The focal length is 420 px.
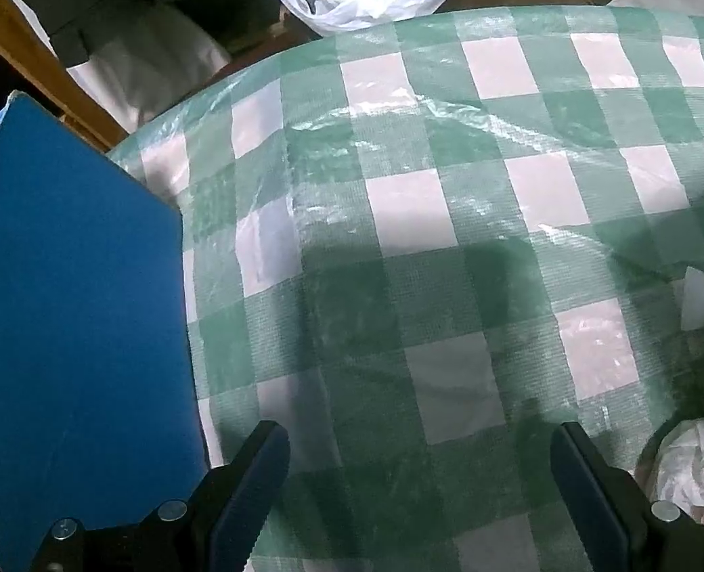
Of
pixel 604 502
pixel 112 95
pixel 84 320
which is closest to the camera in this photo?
pixel 604 502

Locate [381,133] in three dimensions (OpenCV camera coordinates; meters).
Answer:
(0.011, -0.066, 0.170)

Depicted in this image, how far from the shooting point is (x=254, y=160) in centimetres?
18.0

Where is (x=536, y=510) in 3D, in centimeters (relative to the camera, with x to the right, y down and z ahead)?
(6.4, 8.1, 12.3)

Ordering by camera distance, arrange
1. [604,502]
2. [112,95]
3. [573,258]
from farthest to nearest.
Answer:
[112,95]
[573,258]
[604,502]

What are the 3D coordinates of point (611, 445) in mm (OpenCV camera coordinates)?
(97, 60, 126)

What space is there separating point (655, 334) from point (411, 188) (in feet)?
0.386

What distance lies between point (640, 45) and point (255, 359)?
9.76 inches

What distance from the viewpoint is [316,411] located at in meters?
0.142

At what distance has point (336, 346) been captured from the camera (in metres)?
0.147

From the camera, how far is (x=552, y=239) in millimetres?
151

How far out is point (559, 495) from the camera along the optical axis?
0.123 m

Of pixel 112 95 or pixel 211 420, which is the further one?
pixel 112 95

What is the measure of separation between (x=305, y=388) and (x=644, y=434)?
13.3 cm

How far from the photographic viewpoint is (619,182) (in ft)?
0.500

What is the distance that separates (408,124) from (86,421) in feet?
0.541

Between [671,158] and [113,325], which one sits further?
[671,158]

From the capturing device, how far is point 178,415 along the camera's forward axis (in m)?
0.150

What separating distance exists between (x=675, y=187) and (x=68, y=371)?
249 millimetres

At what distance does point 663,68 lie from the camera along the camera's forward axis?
15.4 centimetres

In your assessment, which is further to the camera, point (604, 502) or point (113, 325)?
point (113, 325)

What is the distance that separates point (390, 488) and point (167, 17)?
0.690m

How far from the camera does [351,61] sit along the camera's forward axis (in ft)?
0.592
